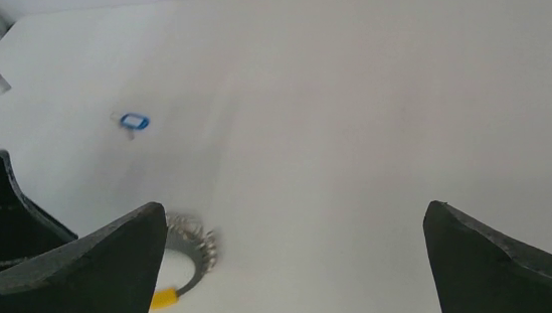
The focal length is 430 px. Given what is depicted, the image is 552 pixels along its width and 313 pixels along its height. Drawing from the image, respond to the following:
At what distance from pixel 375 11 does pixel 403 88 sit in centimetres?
16.7

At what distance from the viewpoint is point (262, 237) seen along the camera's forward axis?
0.46 meters

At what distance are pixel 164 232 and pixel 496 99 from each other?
451 millimetres

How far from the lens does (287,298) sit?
0.41 metres

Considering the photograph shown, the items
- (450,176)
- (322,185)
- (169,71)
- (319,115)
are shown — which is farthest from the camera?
(169,71)

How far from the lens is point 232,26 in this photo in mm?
708

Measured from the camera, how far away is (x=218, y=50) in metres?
0.68

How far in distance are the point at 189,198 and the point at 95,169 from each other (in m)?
0.16

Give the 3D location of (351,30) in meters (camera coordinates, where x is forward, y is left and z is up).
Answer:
(0.622, -0.109, 0.182)

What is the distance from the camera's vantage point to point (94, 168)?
1.948 feet

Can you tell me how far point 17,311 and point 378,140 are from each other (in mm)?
452

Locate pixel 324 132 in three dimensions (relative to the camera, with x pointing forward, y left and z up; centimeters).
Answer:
(52.2, -5.9, 2.9)

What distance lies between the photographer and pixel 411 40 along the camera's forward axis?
0.58m

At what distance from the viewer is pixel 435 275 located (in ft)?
0.44

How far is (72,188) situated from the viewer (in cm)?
58.2

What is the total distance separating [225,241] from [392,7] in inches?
16.36

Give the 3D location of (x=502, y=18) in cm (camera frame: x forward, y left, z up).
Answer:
(55.6, -30.0, 18.3)

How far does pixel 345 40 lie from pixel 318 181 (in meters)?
0.24

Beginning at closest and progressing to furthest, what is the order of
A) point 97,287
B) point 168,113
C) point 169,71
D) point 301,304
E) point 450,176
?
point 97,287 → point 301,304 → point 450,176 → point 168,113 → point 169,71

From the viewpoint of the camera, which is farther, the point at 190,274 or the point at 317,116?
the point at 317,116

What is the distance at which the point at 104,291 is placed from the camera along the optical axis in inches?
4.05

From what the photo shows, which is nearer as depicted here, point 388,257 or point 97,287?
point 97,287

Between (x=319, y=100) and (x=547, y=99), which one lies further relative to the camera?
(x=319, y=100)
